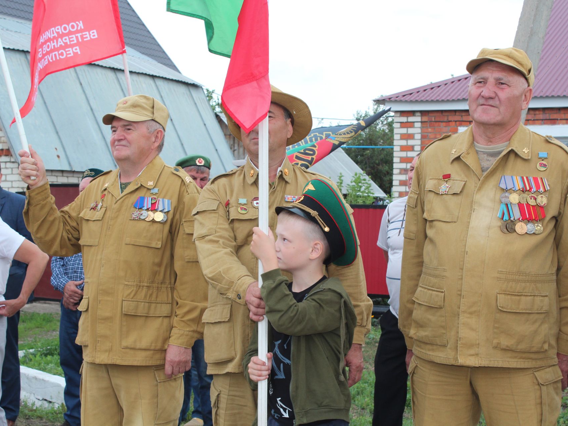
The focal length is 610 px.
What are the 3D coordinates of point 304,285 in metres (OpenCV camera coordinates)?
(0.10, 0.33, 2.80)

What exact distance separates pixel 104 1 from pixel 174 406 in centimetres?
258

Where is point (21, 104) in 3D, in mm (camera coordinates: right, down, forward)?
(-5453, -2253, 12729)

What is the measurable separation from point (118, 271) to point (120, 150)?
676mm

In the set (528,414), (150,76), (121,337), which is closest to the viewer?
(528,414)

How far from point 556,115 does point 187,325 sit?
860 cm

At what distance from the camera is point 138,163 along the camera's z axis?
3500 mm

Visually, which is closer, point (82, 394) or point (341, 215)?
point (341, 215)

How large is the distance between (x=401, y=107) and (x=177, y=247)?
7.99m

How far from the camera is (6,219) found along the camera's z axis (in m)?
5.46

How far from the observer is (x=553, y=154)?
2.80 meters

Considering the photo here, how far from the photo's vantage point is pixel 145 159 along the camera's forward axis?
11.6ft

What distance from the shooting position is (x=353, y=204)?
30.0 feet

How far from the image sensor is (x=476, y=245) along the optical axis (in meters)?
2.72

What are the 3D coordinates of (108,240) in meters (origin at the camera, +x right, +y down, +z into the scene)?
(-0.96, 0.15, 3.35)

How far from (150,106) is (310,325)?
172cm

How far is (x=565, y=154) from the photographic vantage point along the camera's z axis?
280 centimetres

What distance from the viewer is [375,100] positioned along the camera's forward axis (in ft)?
36.1

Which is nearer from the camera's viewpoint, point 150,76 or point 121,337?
point 121,337

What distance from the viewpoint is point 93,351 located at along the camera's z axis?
327 cm

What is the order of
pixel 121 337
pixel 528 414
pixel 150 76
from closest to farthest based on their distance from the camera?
pixel 528 414 → pixel 121 337 → pixel 150 76

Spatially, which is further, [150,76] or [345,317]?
[150,76]

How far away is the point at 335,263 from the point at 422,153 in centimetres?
76
